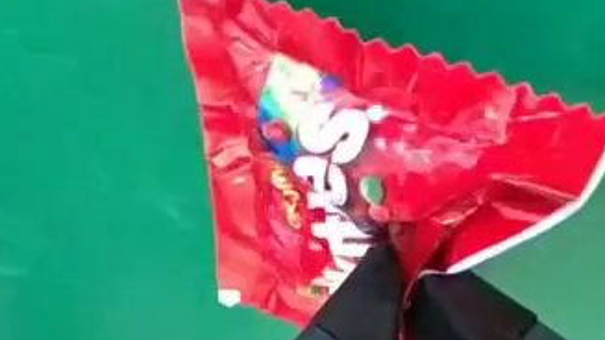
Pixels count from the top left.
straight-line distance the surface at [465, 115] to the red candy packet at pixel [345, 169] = 2 cm.
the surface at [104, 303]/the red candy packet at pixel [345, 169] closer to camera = The red candy packet at pixel [345, 169].
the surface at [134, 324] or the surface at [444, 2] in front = The surface at [444, 2].
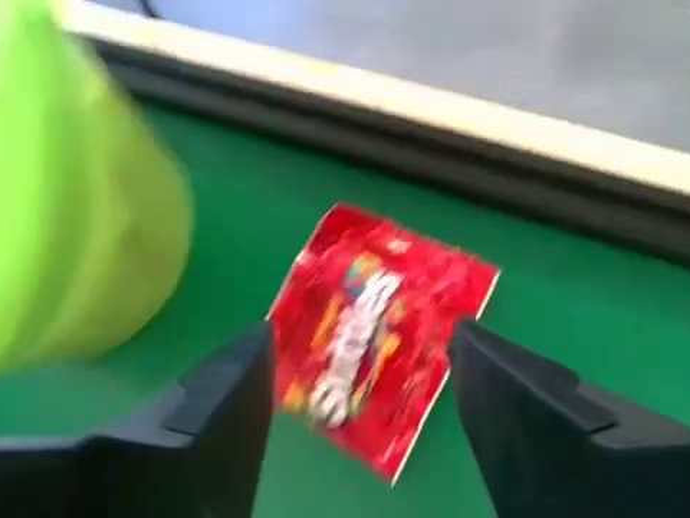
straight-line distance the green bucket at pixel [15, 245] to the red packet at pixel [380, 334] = 12 cm.
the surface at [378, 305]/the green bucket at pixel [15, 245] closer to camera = The green bucket at pixel [15, 245].
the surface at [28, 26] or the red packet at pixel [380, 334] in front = The surface at [28, 26].
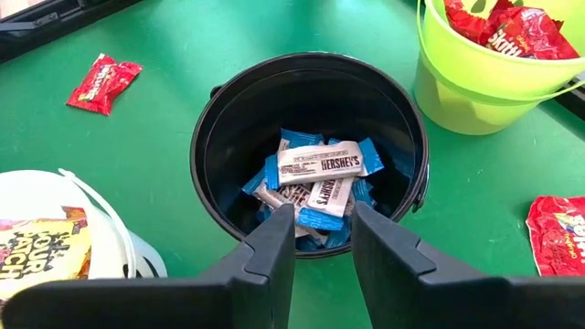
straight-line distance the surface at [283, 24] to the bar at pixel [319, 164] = 26 cm.
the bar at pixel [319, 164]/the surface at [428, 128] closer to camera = The bar at pixel [319, 164].
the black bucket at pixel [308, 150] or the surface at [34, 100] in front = The black bucket at pixel [308, 150].
